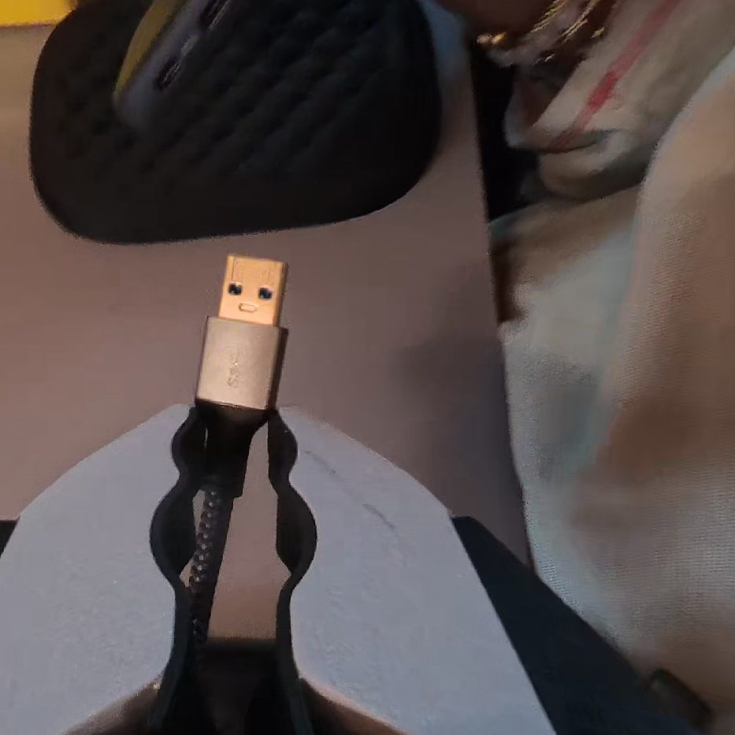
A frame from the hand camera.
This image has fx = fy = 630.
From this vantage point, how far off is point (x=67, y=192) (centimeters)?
27.7
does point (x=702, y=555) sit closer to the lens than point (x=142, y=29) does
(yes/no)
no
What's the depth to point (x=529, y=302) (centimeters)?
27.7
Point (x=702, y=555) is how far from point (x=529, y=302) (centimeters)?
11.3
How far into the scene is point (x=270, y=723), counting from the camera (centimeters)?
20.3
